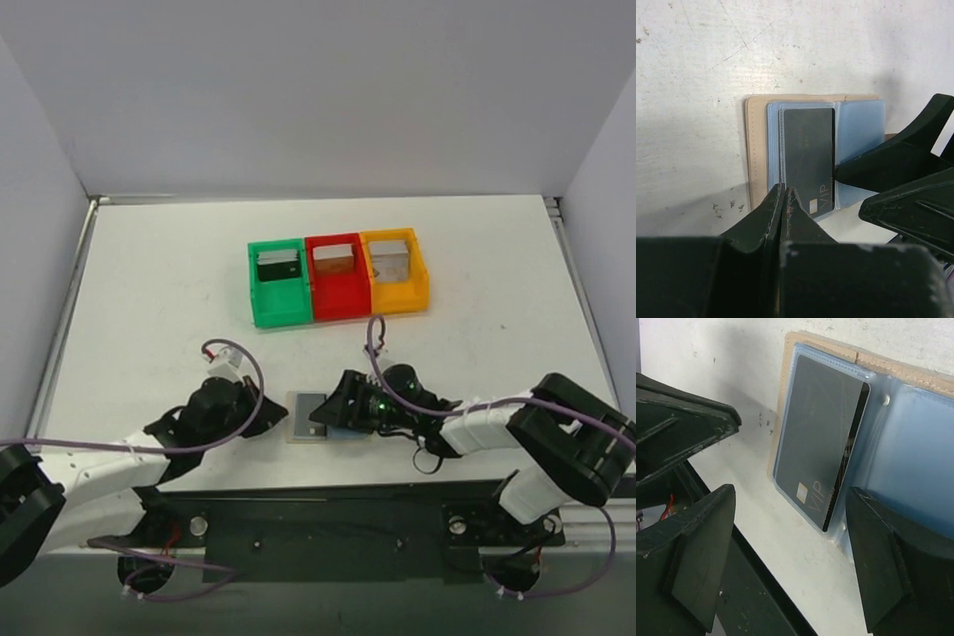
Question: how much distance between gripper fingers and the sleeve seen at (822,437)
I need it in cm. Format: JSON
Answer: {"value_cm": 3.3}

